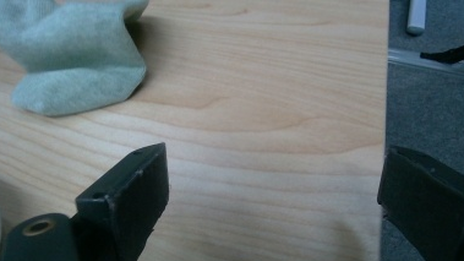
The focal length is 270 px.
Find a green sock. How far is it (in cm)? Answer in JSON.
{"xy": [80, 55], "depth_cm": 15.0}
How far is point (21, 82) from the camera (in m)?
0.155
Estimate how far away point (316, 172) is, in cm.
12.9
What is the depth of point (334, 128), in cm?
14.5
